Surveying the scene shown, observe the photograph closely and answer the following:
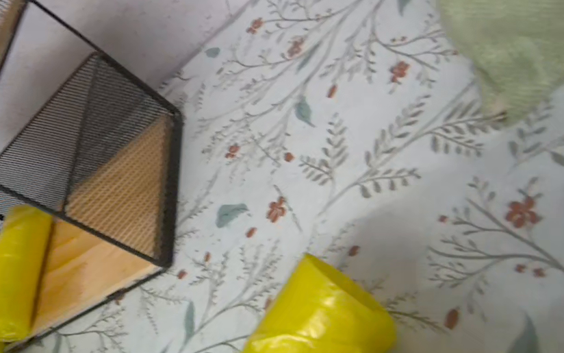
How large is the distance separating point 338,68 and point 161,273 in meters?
0.200

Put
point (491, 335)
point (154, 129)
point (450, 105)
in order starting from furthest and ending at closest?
point (154, 129), point (450, 105), point (491, 335)

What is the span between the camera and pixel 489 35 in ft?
0.698

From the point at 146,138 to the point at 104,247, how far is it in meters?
0.109

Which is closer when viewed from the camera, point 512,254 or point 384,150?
point 512,254

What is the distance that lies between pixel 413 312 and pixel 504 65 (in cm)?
11.2

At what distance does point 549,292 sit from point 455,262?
3.8 centimetres

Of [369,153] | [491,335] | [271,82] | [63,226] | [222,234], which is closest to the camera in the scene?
[491,335]

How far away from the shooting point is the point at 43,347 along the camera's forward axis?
1.427ft

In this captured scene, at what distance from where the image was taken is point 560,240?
19.4 centimetres

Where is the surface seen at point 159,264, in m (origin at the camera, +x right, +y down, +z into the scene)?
(-0.096, 0.063, 0.344)

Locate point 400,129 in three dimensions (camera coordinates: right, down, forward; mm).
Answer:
(66, -24, 271)

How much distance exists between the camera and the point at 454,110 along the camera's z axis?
255mm

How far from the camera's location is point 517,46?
0.214 m

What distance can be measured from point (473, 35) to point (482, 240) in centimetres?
8.4

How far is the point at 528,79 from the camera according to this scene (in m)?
0.217

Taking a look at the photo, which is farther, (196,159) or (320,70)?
(196,159)

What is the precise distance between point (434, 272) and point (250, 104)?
0.214 m

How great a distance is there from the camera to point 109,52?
1.788 ft

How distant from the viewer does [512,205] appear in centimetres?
21.2

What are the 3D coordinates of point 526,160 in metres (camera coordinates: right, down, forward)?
(0.108, -0.006, 0.218)

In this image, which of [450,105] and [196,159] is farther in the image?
[196,159]

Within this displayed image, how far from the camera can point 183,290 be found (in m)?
0.331
